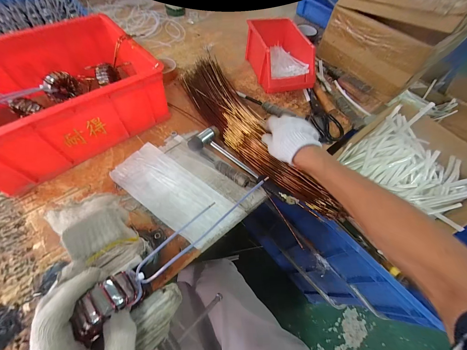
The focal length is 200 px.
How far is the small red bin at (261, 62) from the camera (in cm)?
63.0
